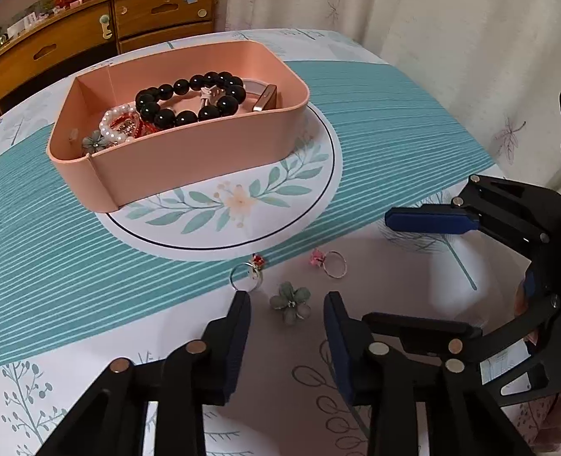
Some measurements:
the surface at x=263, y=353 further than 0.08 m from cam Yes.
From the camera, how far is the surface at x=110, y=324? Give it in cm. 10.8 cm.
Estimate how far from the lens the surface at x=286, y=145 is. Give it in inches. 6.7 in.
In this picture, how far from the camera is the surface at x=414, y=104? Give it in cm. 27.5 cm.
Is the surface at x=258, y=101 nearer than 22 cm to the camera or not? Yes.
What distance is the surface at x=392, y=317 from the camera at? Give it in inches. 4.2 in.
